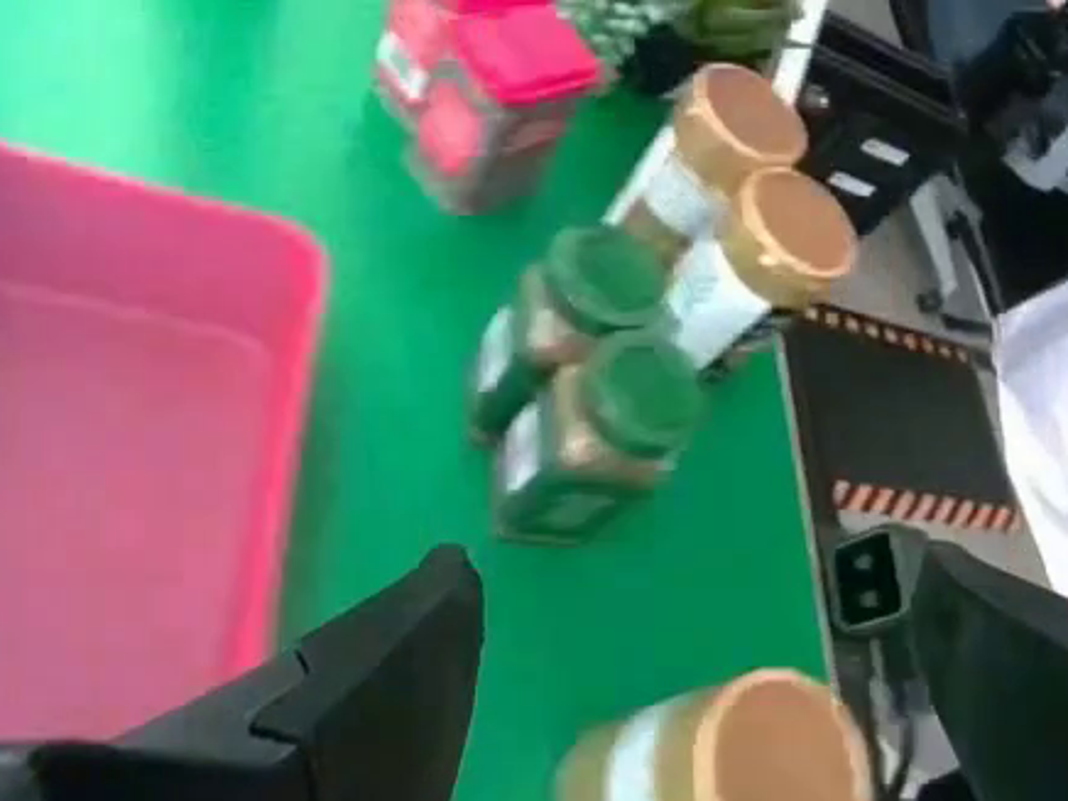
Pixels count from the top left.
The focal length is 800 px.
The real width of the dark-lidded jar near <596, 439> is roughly 0.050 metres.
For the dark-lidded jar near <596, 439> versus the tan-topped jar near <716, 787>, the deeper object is the dark-lidded jar.
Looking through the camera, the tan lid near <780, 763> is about 0.227 metres away.
